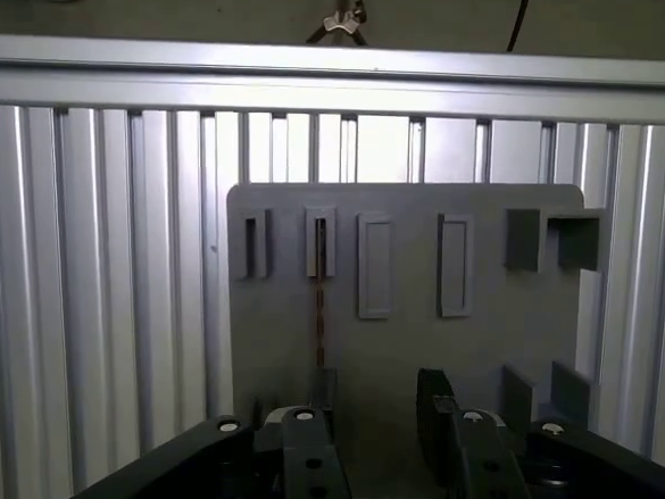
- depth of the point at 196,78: 254 mm
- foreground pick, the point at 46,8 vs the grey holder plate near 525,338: the grey holder plate near 525,338
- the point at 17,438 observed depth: 262 mm
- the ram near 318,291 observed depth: 252 mm
